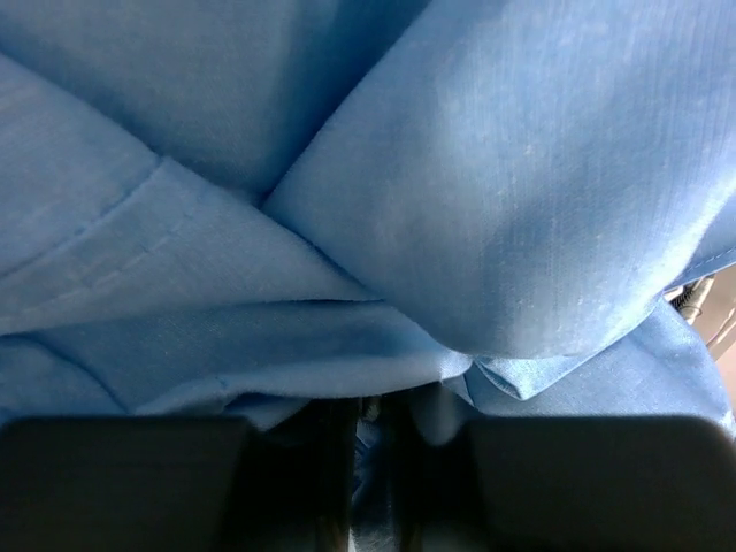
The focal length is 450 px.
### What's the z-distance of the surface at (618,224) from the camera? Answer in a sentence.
Looking through the camera, the surface at (618,224) is about 7.3 centimeters away.

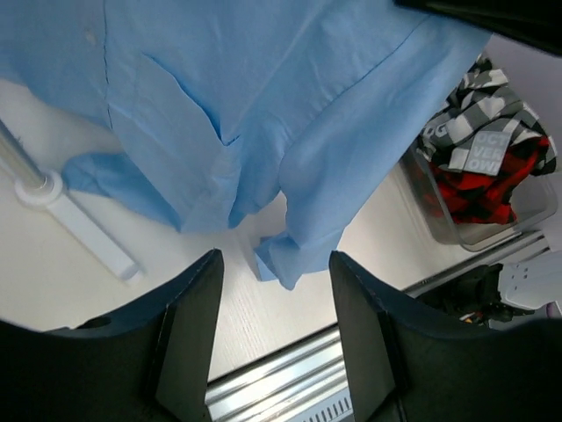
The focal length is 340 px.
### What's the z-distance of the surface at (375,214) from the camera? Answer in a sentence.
Looking through the camera, the surface at (375,214) is about 66.4 centimeters away.

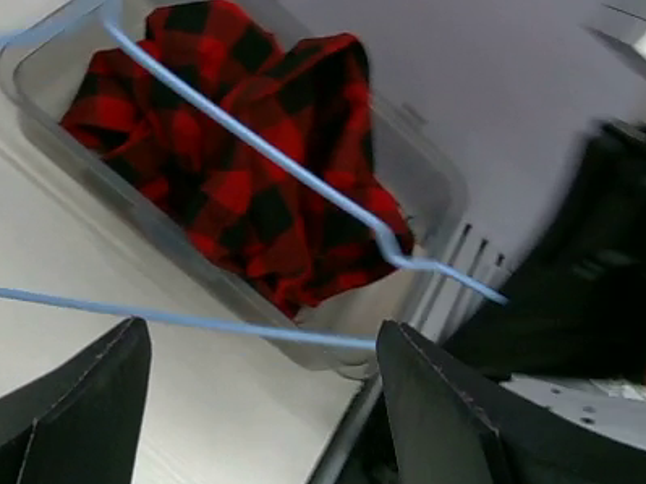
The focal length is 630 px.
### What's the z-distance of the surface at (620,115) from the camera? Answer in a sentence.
Looking through the camera, the surface at (620,115) is about 63.7 centimeters away.

